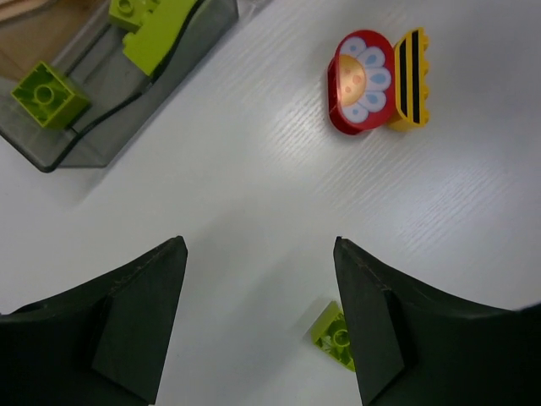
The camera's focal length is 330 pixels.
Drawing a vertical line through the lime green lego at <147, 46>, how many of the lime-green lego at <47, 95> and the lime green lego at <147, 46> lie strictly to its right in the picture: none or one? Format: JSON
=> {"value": "none"}
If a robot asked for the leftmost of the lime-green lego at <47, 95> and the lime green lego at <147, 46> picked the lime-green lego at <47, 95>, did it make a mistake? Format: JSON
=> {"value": "no"}
